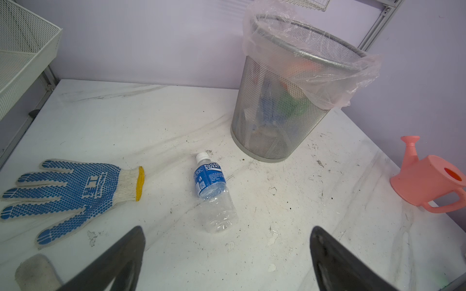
(1) how far forward along the gripper's axis is the plastic bottle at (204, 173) relative to the finger tips
Use a full sentence.
Solution: The plastic bottle lies ahead of the gripper tips, along the gripper axis, by 216 millimetres.
(2) How much farther forward along the tool axis is the blue-dotted glove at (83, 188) than the fingertips? Use a full sentence.
Solution: The axial distance from the jaws to the blue-dotted glove is 192 millimetres.
(3) Sideways move to line up with the blue-dotted glove, please. Use a full sentence.
Solution: The TCP must translate sideways to align with the blue-dotted glove, by 282 millimetres left.
(4) Looking at this frame, should the TCP go left to align with the plastic bottle? Return a boolean.
Solution: True
